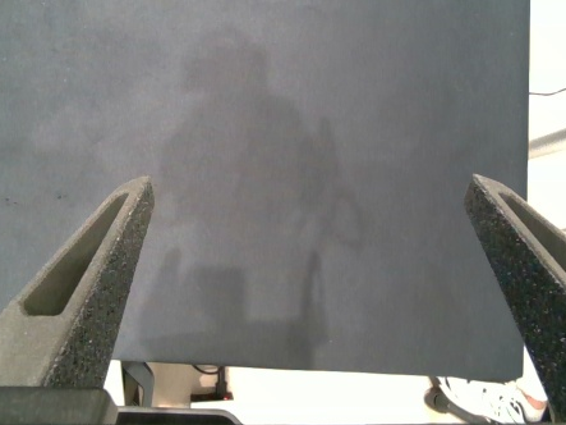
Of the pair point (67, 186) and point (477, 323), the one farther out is point (477, 323).
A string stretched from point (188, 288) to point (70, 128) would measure 138 mm.
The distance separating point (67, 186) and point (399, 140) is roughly 247 mm.
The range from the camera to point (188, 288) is 289 mm.
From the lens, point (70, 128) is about 282 mm away.
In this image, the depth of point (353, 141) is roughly 321 mm.
